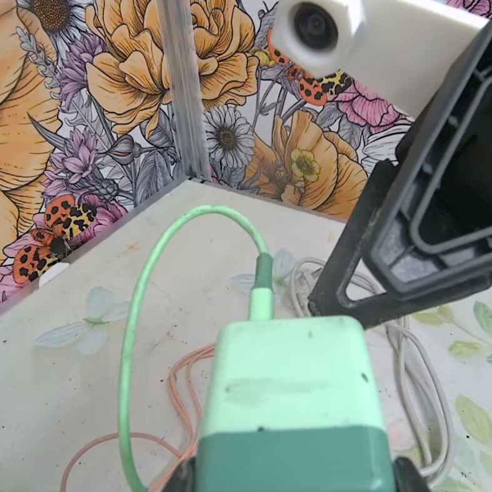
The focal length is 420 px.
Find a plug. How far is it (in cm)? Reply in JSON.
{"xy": [295, 467], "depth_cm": 8.3}
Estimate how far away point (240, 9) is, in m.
0.673
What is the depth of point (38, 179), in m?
0.589
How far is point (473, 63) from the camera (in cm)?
12.3
